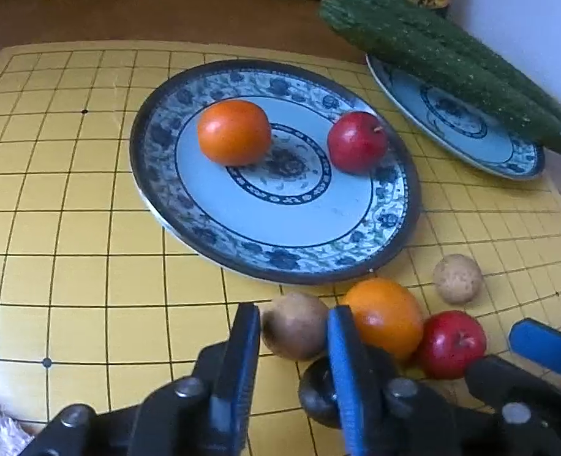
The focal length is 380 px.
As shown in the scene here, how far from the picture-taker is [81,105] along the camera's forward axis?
18.3 cm

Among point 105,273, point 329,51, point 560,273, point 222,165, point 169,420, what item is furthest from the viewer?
point 329,51

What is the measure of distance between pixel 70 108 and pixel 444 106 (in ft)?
0.90

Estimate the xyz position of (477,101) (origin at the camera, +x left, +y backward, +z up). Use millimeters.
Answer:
(-150, -247, 96)

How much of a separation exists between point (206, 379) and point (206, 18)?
11.43 inches

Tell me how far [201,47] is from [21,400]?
240 mm

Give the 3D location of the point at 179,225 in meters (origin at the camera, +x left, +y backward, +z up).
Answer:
(0.040, -0.143, 0.001)

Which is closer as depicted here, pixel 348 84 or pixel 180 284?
pixel 180 284

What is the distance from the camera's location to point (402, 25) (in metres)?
0.23

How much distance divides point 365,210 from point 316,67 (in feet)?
0.45

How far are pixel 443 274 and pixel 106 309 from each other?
14.8 centimetres

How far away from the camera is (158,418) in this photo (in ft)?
0.23

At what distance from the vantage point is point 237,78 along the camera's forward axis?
0.699 ft

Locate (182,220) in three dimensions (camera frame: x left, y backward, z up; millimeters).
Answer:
(40, -148, 3)

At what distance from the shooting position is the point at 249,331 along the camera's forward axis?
4.09 inches

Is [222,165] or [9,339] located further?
[222,165]

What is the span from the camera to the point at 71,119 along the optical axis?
0.577ft

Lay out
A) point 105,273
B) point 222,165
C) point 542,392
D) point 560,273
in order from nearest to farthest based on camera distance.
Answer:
point 542,392 → point 105,273 → point 222,165 → point 560,273

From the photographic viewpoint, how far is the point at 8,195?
0.466 feet

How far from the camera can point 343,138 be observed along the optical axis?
0.593 feet

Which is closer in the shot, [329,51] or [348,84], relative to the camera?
[348,84]

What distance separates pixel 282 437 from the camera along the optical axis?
12.1cm

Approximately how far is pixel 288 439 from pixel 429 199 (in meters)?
0.16
